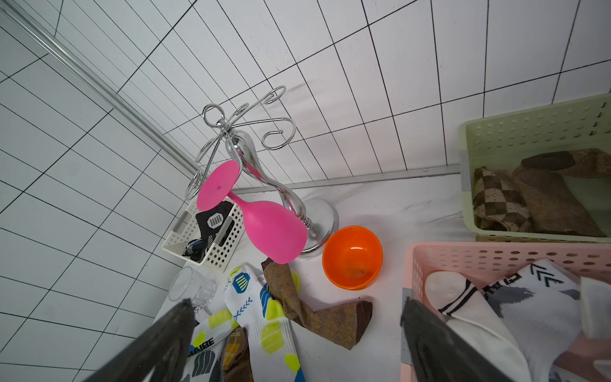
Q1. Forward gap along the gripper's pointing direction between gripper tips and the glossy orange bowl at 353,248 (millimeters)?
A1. 273 millimeters.

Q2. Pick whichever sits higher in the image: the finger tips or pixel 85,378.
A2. The finger tips.

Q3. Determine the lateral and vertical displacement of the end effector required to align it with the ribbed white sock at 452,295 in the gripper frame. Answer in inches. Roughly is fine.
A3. Right: 9 inches, then down: 7 inches.

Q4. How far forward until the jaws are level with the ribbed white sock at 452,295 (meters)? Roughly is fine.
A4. 0.15 meters.

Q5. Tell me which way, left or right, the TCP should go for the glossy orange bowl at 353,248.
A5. Right.

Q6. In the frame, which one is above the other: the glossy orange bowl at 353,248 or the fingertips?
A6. The glossy orange bowl at 353,248.

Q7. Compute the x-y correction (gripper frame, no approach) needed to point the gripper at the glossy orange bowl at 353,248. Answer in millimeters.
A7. Right: 111 millimeters, then down: 200 millimeters.

